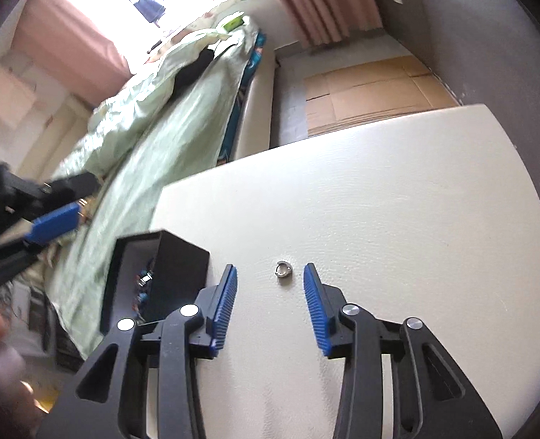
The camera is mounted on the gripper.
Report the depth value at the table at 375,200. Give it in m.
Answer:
0.151 m
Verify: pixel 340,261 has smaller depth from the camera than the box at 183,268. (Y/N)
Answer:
Y
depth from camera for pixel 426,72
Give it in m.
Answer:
0.662 m
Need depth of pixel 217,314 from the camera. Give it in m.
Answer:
0.077 m
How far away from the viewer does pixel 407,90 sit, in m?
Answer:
0.684 m
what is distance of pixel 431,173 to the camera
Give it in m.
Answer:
0.133 m
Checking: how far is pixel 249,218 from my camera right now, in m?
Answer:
0.205 m
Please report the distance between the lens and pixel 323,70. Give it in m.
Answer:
1.018 m
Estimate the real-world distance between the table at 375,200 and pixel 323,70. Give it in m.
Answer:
1.229 m
